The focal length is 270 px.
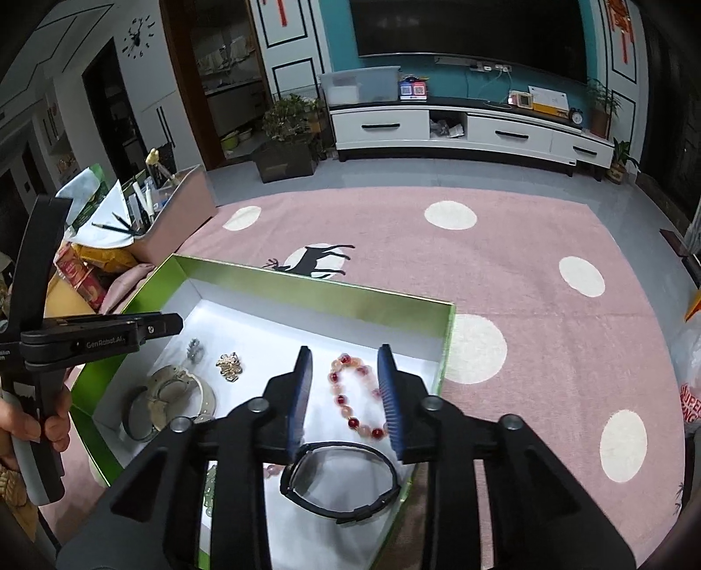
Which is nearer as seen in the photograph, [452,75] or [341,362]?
[341,362]

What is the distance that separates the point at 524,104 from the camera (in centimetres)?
120.8

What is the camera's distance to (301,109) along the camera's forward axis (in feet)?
4.994

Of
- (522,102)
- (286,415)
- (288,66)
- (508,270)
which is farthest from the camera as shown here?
(288,66)

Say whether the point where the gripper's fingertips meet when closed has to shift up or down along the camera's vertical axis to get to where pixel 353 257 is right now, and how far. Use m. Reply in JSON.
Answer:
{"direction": "up", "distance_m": 0.068}

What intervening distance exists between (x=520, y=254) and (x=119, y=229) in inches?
22.33

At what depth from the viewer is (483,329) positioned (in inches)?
8.37

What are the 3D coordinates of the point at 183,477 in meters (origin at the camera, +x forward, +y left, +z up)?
(0.047, 0.043, -0.050)

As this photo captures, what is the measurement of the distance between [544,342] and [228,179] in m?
2.270

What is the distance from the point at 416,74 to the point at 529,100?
805 millimetres

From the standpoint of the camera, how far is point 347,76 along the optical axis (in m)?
1.245

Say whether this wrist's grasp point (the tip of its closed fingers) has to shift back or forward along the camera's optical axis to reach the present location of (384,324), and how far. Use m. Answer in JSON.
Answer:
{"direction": "forward", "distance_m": 0.058}

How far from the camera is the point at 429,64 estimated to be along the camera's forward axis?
1281 mm

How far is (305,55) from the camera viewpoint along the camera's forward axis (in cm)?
135.5

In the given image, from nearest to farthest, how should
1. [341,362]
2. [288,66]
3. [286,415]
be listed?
[286,415] < [341,362] < [288,66]

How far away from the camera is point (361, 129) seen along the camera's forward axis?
1.467 meters

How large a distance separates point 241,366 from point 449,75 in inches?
78.23

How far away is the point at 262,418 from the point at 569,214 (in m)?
0.463

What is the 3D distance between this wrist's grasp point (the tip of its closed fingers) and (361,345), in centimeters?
9.2

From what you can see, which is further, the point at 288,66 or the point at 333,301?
the point at 288,66

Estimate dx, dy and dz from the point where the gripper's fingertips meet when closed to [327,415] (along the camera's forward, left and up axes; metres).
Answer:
(0.054, 0.015, -0.060)

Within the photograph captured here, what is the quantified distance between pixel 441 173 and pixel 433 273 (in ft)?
4.500

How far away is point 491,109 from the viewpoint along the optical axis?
1.174m

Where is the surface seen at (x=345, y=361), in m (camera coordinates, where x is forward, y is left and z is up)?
(0.211, 0.001, -0.062)

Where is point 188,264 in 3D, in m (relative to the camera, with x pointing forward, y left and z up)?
(0.243, 0.163, 0.021)

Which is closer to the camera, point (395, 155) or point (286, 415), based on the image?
point (286, 415)

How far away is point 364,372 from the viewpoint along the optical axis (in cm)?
20.3
